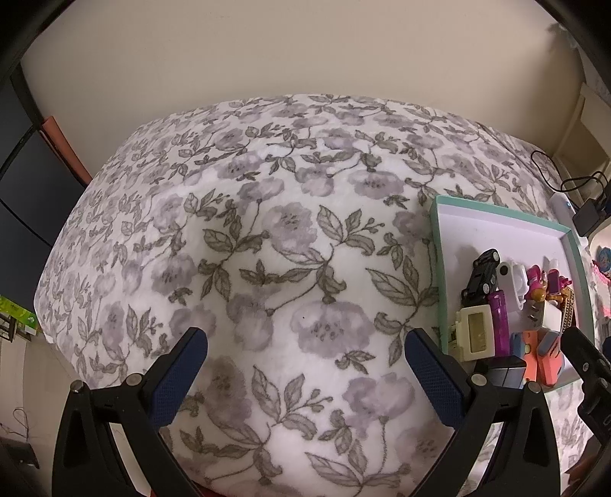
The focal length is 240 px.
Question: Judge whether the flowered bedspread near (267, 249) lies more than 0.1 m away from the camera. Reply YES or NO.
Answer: YES

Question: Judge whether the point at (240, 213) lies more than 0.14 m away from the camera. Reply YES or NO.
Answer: YES

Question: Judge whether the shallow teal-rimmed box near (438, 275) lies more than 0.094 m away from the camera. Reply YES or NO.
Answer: YES

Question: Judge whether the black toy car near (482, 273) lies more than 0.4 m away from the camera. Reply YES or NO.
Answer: NO

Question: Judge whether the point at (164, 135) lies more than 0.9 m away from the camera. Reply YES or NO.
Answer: NO

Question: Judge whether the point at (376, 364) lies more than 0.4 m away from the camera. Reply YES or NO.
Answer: NO

